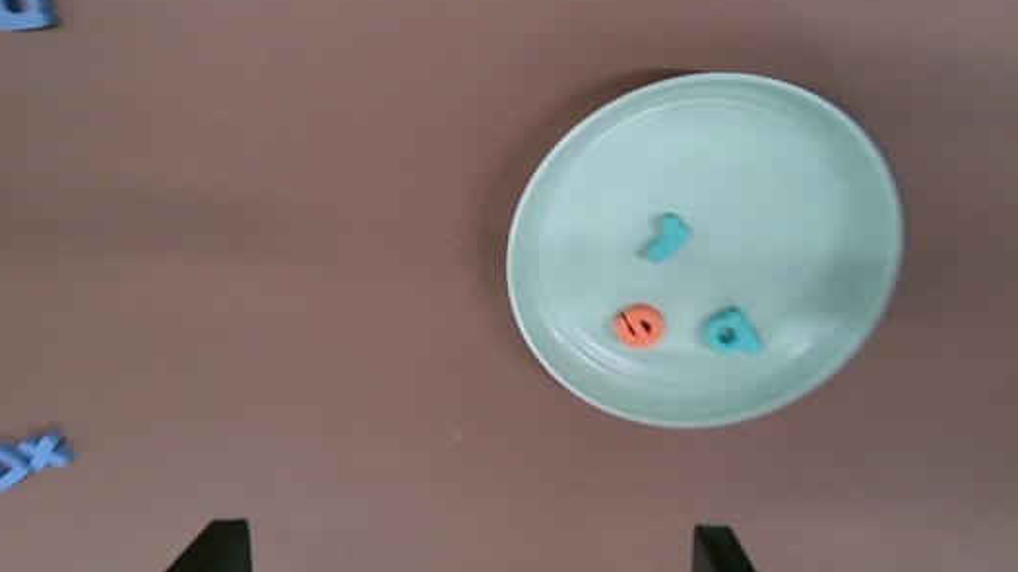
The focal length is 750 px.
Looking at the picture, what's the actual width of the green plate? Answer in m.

0.199 meters or so.

